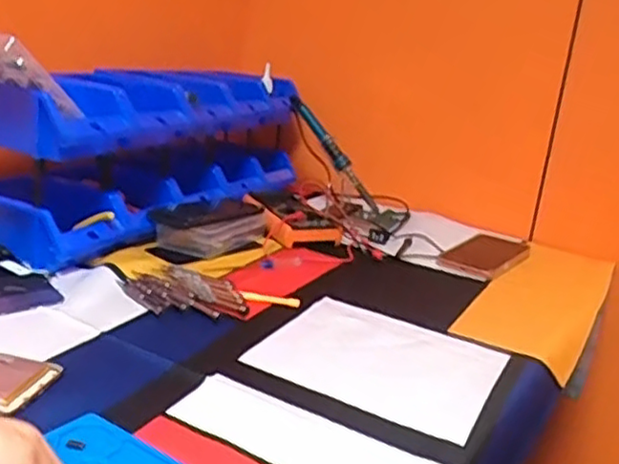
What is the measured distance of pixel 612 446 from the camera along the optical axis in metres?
1.172

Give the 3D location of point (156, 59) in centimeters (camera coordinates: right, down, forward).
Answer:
(-33.2, -37.3, 149.1)

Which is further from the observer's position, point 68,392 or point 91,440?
point 68,392

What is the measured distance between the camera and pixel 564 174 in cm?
87.3

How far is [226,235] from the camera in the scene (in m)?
0.902

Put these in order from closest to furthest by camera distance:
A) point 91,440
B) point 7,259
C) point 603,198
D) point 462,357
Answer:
1. point 91,440
2. point 462,357
3. point 7,259
4. point 603,198

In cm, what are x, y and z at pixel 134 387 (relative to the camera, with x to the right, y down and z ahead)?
(-14.0, 12.4, 55.0)

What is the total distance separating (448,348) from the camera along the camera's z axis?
0.688 m

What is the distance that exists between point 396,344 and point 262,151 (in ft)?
1.856

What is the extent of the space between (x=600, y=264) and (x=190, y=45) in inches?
33.34

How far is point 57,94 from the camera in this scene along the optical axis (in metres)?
0.716

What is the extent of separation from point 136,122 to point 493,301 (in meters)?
0.482

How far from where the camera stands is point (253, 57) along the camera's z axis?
4.149 ft

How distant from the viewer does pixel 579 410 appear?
1.139 metres

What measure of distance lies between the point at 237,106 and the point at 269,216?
17.4 centimetres

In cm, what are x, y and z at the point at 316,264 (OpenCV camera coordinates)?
(0.9, 4.1, 87.2)

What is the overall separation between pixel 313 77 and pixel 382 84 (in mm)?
120

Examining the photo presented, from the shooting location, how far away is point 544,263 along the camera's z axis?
104.0cm

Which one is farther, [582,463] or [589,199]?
[582,463]

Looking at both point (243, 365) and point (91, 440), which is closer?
point (91, 440)

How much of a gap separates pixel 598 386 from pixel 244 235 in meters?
0.616

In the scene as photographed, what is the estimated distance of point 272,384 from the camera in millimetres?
575

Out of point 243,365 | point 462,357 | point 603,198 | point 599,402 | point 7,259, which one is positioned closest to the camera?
point 243,365
